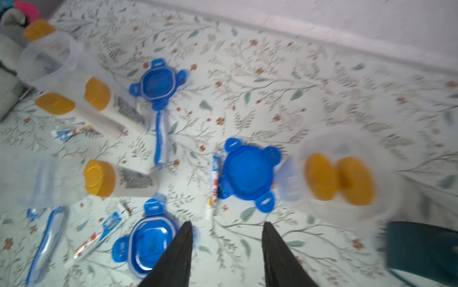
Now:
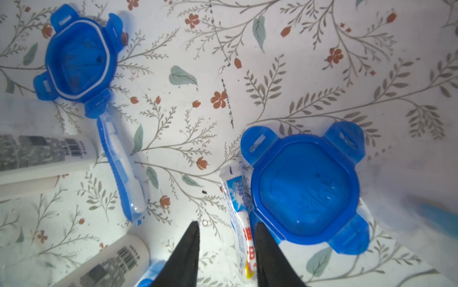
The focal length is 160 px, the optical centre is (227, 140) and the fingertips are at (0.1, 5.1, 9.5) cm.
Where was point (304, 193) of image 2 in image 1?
[248, 175]
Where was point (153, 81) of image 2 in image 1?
[191, 103]
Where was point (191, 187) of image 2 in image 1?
[193, 159]
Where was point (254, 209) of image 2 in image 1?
[221, 176]
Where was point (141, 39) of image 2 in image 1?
[191, 84]
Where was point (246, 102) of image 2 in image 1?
[232, 126]
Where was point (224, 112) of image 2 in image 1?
[221, 127]
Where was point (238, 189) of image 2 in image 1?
[217, 161]
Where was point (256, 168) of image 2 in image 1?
[227, 157]
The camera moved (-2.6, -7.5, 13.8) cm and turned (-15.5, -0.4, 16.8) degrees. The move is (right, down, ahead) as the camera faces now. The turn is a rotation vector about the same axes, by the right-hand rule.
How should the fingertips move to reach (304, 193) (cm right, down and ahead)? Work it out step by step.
Match in image 1: (248, 175)
Lens distortion: small
Without the rotation = (248, 175) rotated by (15.5, 0.4, -16.8) degrees = (252, 124)
Disparity in y = 124 - 193 = -69 px
Pixels from centre = 124 - 140 = -16 px
Depth = (focal length · move down - pixels from centre · move ahead) / disparity = (160 · (-7.5) - (-16) · 13.8) / (-69) = (-1200 - (-220.8)) / (-69) = -979.2 / (-69) = 14.2 cm
Right of the camera ≈ 6.9 cm
Down from the camera ≈ 4.4 cm
From the fingertips = (right, down, depth) - fingertips = (6.9, 4.4, 14.2) - (0.1, 5.1, 9.5) = (6.8, -0.7, 4.7) cm
If I closed now, would that point be between the fingertips? no
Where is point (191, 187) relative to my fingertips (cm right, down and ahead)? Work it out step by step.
Match in image 1: (193, 159)
Lens distortion: small
Without the rotation = (193, 159) rotated by (15.5, 0.4, -16.8) degrees = (195, 125)
Disparity in y = 125 - 187 = -62 px
Pixels from centre = 125 - 140 = -15 px
Depth = (focal length · move down - pixels from centre · move ahead) / disparity = (160 · (-7.5) - (-15) · 13.8) / (-62) = (-1200 - (-207)) / (-62) = -993 / (-62) = 16.0 cm
Right of the camera ≈ -3.5 cm
Down from the camera ≈ 4.4 cm
From the fingertips = (right, down, depth) - fingertips = (-3.5, 4.4, 16.0) - (0.1, 5.1, 9.5) = (-3.6, -0.7, 6.5) cm
If I closed now, would that point be between the fingertips? no
